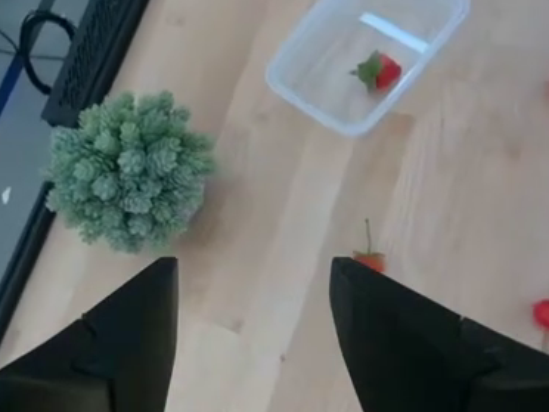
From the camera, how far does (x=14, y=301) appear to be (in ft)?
1.65

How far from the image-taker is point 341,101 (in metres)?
0.49

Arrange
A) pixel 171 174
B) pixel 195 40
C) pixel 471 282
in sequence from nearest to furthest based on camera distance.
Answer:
1. pixel 171 174
2. pixel 471 282
3. pixel 195 40

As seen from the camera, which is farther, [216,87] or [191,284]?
[216,87]

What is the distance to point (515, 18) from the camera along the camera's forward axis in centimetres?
48.4

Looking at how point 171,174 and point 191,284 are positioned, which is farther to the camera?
point 191,284

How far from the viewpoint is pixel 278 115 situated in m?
0.51

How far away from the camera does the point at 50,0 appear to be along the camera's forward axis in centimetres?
177.6

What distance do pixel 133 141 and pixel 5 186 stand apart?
1460mm

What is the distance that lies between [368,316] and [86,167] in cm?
33.7

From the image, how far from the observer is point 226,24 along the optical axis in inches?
21.76

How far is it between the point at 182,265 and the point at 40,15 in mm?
1345

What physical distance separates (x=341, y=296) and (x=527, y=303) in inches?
14.61

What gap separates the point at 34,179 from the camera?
155.9 centimetres

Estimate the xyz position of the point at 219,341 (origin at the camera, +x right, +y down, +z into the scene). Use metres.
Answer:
(-0.054, 0.129, 0.453)

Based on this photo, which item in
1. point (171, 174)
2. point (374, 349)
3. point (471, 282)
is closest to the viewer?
point (374, 349)

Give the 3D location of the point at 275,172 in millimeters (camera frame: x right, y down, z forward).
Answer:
(-1, -34, 489)

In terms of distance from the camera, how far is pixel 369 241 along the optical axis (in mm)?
451

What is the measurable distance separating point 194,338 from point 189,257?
0.08 metres

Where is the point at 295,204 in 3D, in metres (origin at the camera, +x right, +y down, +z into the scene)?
(0.019, -0.002, 0.476)

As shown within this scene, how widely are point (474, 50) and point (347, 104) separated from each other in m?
0.13

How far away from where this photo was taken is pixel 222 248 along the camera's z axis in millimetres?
478

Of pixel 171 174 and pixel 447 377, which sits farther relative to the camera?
pixel 171 174
